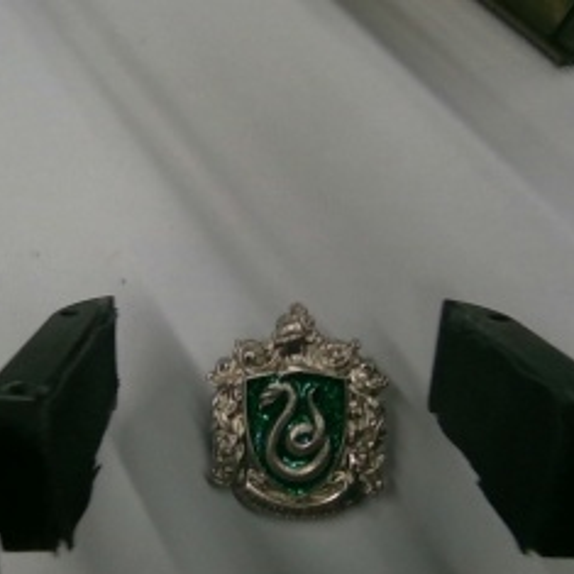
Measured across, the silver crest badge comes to 3.1 cm.
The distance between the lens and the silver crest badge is 9.9 cm.
